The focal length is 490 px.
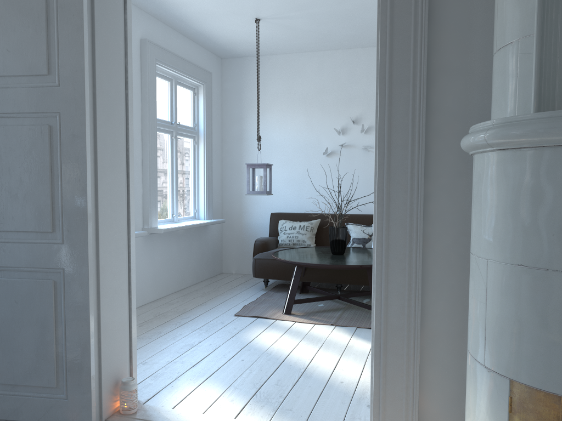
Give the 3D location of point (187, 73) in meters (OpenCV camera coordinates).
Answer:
(-1.02, -1.60, 5.34)

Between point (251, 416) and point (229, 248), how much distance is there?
4.08 metres

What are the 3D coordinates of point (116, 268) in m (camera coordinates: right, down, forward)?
(-0.82, 0.25, 2.44)

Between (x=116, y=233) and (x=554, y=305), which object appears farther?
(x=116, y=233)

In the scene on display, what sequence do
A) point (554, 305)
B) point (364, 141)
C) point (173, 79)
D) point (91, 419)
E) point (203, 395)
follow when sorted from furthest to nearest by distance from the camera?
1. point (364, 141)
2. point (173, 79)
3. point (203, 395)
4. point (91, 419)
5. point (554, 305)

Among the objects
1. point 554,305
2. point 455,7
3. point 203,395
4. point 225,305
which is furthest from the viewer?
point 225,305

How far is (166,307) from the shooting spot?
464cm

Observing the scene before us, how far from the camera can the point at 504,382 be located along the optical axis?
1.35 metres

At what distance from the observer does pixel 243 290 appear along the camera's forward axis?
542 cm

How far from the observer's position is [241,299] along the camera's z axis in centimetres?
500

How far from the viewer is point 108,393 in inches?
94.5

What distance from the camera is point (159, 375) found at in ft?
9.73

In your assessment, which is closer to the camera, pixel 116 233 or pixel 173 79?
pixel 116 233

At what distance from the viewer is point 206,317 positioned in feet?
14.1

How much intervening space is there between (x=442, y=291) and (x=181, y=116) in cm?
430

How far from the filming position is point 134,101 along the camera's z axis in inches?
177

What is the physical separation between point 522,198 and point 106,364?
200 centimetres

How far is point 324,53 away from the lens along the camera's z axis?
19.4 feet

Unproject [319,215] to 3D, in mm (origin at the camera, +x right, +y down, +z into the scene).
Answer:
(458, -45, 5841)

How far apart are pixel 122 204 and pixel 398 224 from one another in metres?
1.40

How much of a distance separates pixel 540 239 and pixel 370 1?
370cm

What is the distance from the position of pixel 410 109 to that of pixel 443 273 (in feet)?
2.08

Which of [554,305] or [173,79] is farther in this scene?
[173,79]
